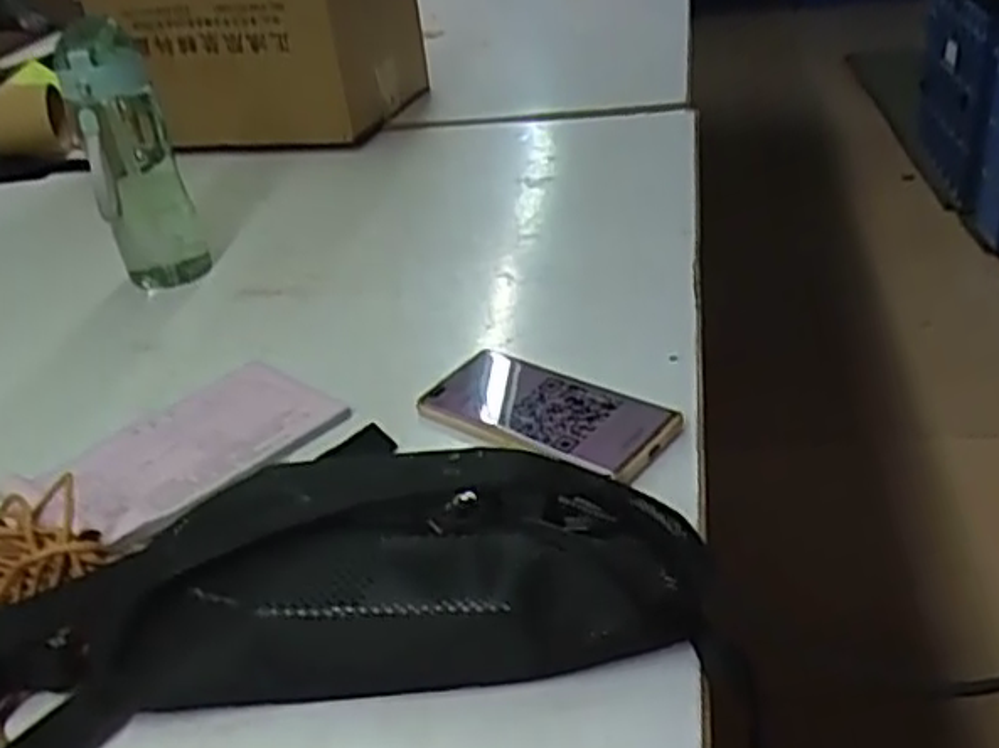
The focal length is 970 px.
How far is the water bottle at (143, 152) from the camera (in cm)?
81.6
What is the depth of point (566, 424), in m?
0.611
